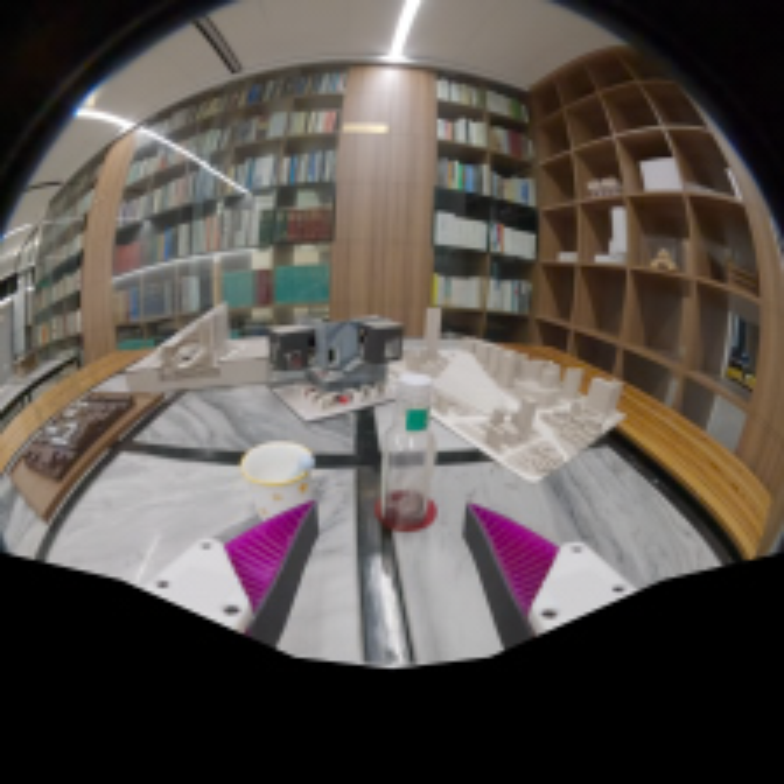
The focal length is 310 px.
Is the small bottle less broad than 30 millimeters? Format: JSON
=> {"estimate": false}
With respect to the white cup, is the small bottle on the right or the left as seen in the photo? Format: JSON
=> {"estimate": "right"}
